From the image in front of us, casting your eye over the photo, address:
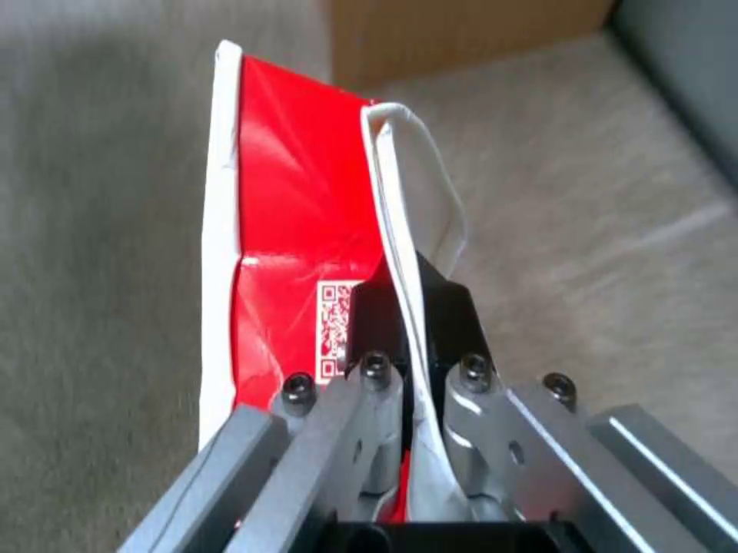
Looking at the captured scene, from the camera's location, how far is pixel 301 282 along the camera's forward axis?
0.478 ft

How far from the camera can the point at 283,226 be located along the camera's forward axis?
15.0 centimetres

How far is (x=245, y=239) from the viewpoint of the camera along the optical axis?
0.150 meters

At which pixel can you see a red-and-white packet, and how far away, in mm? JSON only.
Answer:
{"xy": [297, 253], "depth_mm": 150}

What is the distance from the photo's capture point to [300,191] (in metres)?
0.149

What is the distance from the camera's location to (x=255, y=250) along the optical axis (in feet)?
0.491

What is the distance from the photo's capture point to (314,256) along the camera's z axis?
0.489ft

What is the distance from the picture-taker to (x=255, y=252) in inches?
5.89
